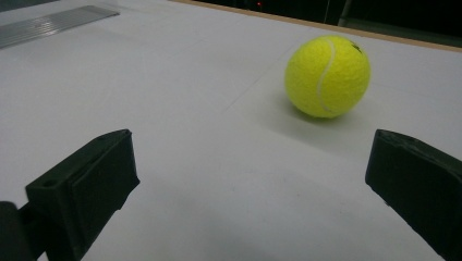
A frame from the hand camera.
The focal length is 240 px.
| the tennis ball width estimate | 2.4 inches |
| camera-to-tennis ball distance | 6.6 inches |
